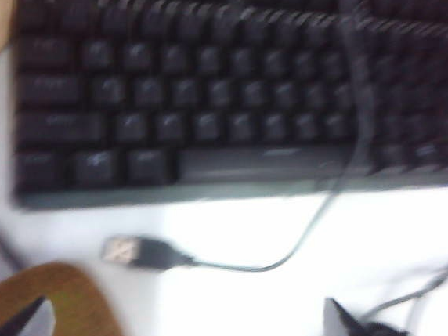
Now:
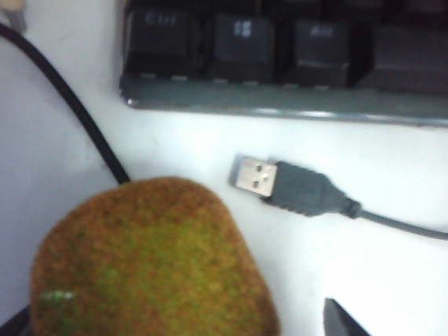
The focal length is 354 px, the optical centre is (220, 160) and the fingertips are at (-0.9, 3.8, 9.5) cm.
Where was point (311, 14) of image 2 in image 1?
[140, 144]
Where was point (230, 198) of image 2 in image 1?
[102, 268]
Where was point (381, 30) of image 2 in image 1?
[183, 151]
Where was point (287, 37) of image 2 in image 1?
[125, 160]
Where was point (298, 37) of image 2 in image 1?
[131, 160]
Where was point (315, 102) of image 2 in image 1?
[153, 195]
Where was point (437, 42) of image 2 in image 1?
[216, 155]
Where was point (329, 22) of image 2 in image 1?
[152, 149]
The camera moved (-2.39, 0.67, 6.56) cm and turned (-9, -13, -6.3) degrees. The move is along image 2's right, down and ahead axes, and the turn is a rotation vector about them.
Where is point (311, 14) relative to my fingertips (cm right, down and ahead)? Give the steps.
Same point in image 1: (140, 144)
Lens distortion: small
With the camera's turn undone = (140, 144) rotated by (9, 13, 6.3) degrees = (226, 84)
Parallax in x = 226 − 311 = -85 px
Pixels from centre = 226 − 220 = 6 px
Depth = (focal length × move right − pixels from centre × move ahead) ÷ parallax = (354 × (-2.39) − 6 × 6.56) ÷ (-85) = (-846.06 − 39.36) ÷ (-85) = -885.42 ÷ (-85) = 10.4 cm
Right of the camera = (x − centre x) × depth ÷ focal length = (311 − 220) × 10.4 ÷ 354 = 2.7 cm
Down from the camera = (y − centre y) × depth ÷ focal length = (14 − 160) × 10.4 ÷ 354 = -4.3 cm
From the fingertips = (right, down, depth) − fingertips = (2.7, -4.3, 10.4) − (-0.9, 3.8, 9.5) = (3.6, -8.1, 0.9) cm
Between the fingers? no
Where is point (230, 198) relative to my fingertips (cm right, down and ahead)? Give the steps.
Same point in image 1: (102, 268)
Lens distortion: small
With the camera's turn undone = (102, 268) rotated by (9, 13, 6.3) degrees = (181, 198)
Parallax in x = 181 − 230 = -49 px
Pixels from centre = 181 − 220 = -39 px
Depth = (focal length × move right − pixels from centre × move ahead) ÷ parallax = (354 × (-2.39) − (-39) × 6.56) ÷ (-49) = (-846.06 − (-255.84)) ÷ (-49) = -590.22 ÷ (-49) = 12.0 cm
Right of the camera = (x − centre x) × depth ÷ focal length = (230 − 220) × 12.0 ÷ 354 = 0.3 cm
Down from the camera = (y − centre y) × depth ÷ focal length = (198 − 160) × 12.0 ÷ 354 = 1.3 cm
From the fingertips = (right, down, depth) − fingertips = (0.3, 1.3, 12.0) − (-0.9, 3.8, 9.5) = (1.2, -2.5, 2.5) cm
Between the fingers? no
